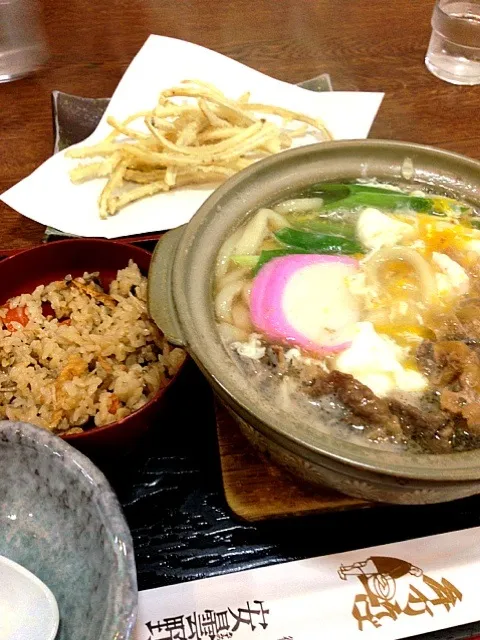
Query: Less than 200 mm from the camera: is that where the dark wooden board near (x=267, y=482) is?
1) Yes
2) No
Result: 2
Query: Let me know the depth of the green vegetable in broth near (x=384, y=199).
1) 717 mm
2) 459 mm
Result: 2
Query: Would you say the surface at (x=448, y=355) or the surface at (x=307, y=164) is farther from the camera?
1) the surface at (x=307, y=164)
2) the surface at (x=448, y=355)
Result: 1
Query: what depth is the sliced beef near (x=358, y=402) at
1) 144 mm
2) 370 mm
3) 230 mm
4) 89 mm
Result: 2
